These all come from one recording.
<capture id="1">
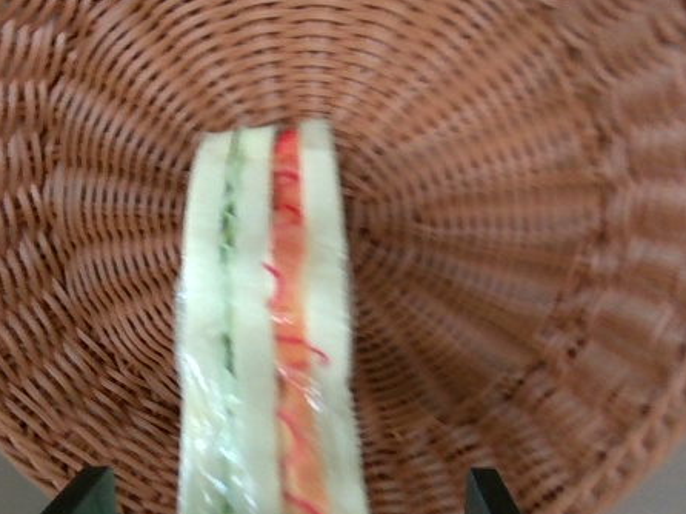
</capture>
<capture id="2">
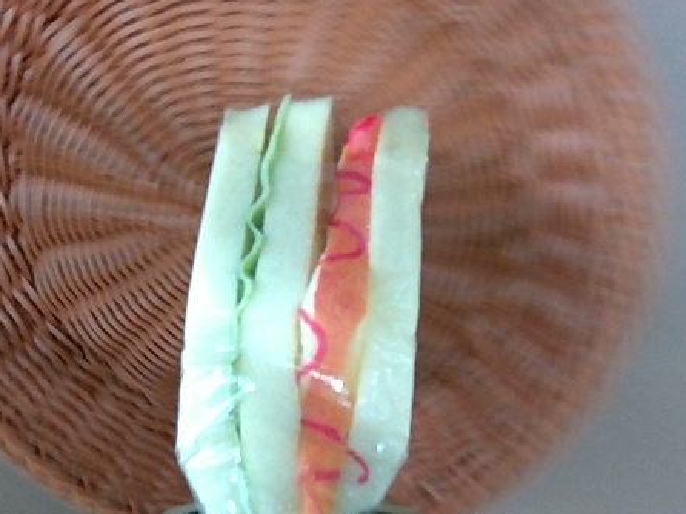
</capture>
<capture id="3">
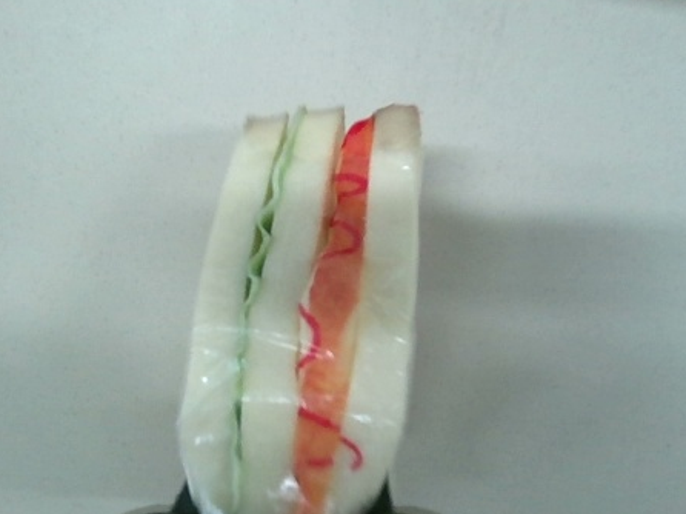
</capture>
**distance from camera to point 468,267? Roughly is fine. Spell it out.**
Eight inches

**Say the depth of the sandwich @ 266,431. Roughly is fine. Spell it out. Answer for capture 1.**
Six inches

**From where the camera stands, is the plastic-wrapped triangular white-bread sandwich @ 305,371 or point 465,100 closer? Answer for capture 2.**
The plastic-wrapped triangular white-bread sandwich @ 305,371

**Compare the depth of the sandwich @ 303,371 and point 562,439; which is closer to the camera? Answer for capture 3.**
The sandwich @ 303,371

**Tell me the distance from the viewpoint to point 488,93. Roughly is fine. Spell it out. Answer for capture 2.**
Nine inches

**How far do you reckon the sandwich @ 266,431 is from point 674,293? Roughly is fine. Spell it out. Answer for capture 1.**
Six inches

